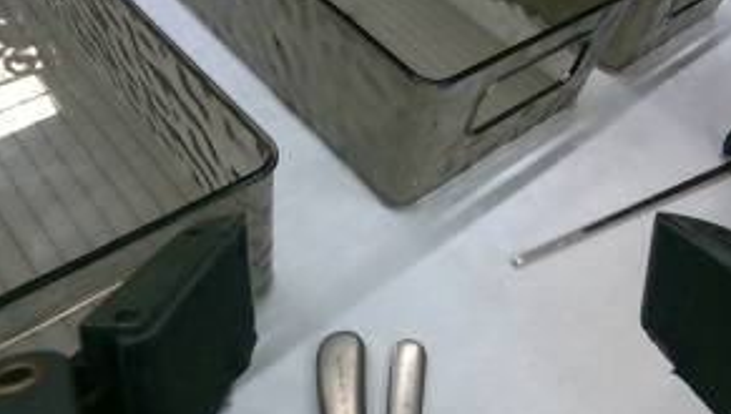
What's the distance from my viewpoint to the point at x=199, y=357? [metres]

Its depth is about 0.079 m.

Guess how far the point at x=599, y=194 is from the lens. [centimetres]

Close to 27.3 cm.

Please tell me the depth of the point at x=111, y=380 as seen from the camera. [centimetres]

Close to 6.5 cm.

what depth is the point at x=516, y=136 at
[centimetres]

Around 28.4 cm.

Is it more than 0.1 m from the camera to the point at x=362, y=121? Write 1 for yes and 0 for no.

1

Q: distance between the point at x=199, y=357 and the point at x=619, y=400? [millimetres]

About 185 mm apart.

